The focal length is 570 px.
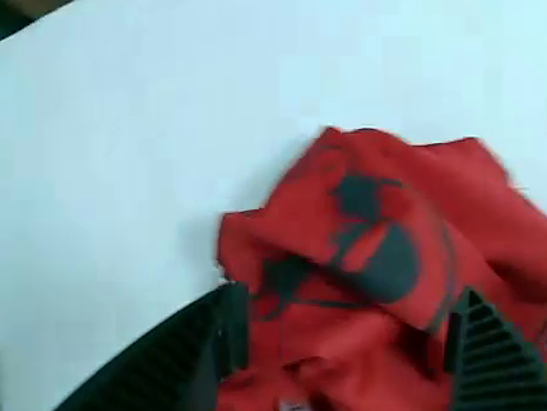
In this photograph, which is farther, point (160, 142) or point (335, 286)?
point (160, 142)

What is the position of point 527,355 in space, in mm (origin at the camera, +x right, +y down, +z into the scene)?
(44, 26, 100)

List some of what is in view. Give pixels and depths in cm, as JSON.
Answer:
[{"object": "red shirt", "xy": [381, 296], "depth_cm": 25.6}]

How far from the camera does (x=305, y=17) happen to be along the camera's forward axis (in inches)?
14.50

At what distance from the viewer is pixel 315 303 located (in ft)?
0.917

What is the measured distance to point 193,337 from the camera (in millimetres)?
112

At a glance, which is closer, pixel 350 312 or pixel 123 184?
pixel 350 312

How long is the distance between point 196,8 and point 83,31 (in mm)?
86

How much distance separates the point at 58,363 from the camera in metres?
0.356

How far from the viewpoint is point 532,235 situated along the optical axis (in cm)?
26.6

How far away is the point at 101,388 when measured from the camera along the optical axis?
95 millimetres

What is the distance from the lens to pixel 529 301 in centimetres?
27.0

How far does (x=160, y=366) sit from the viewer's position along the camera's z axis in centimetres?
10.2

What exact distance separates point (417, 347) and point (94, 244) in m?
0.209

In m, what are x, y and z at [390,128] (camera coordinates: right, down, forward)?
(0.068, -0.045, 0.334)

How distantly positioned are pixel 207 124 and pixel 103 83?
0.085 metres

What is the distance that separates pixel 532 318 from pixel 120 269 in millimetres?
235
